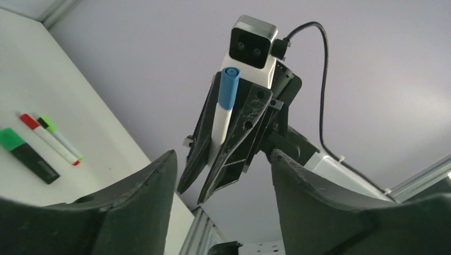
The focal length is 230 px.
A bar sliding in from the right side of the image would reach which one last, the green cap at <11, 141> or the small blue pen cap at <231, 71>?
the green cap
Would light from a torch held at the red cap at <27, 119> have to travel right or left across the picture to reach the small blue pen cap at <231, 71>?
right
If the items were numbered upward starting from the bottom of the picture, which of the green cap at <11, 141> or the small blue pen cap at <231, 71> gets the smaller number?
the green cap
